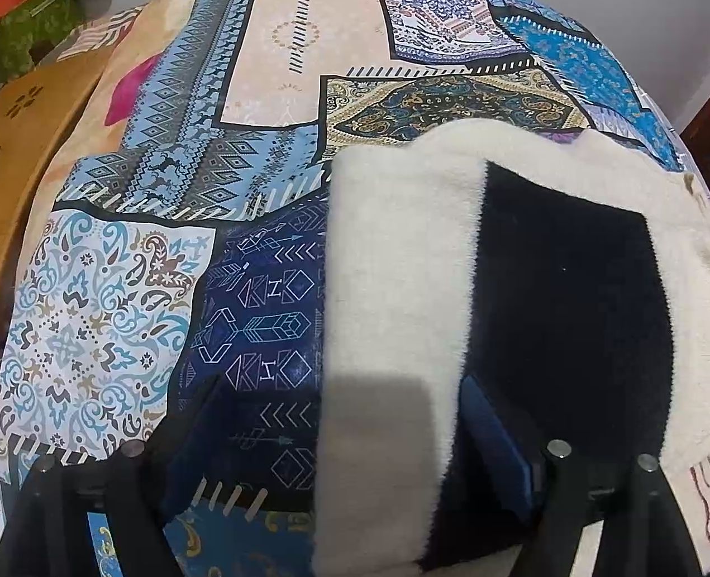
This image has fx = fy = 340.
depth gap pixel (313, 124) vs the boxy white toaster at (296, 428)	no boxy white toaster in this image
can see the patchwork bedspread	true
